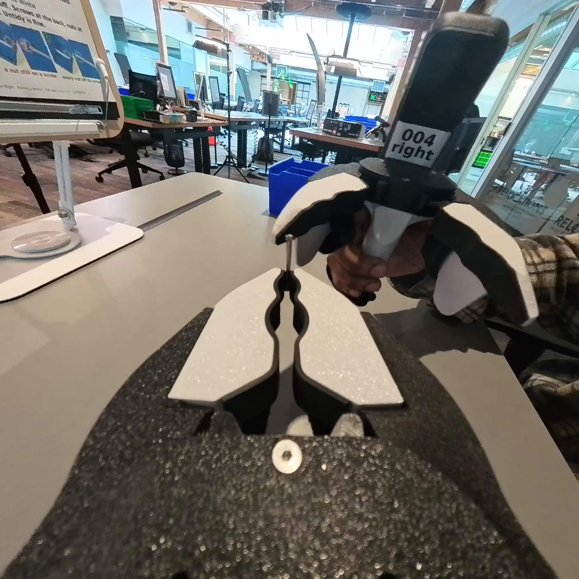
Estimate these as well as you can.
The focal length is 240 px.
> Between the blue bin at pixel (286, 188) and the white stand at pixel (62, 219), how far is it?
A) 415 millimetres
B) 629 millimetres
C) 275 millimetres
A
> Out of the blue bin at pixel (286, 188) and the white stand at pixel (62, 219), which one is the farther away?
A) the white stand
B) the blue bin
B
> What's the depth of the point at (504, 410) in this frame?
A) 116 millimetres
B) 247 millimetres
B
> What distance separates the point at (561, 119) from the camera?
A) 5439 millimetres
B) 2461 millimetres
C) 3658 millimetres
B
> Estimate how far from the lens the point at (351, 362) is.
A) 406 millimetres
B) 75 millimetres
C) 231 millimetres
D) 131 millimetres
B
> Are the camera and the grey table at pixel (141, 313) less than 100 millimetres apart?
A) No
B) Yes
A
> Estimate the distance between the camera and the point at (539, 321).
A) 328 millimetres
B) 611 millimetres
A
